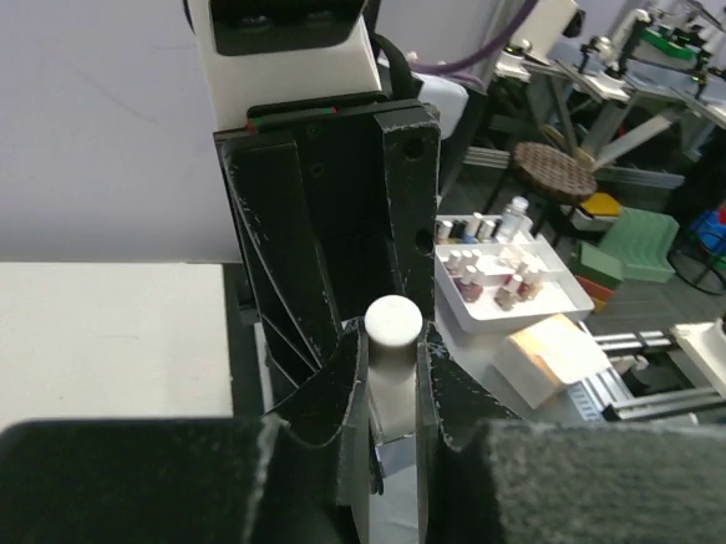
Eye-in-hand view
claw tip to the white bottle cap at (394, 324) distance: 16 mm
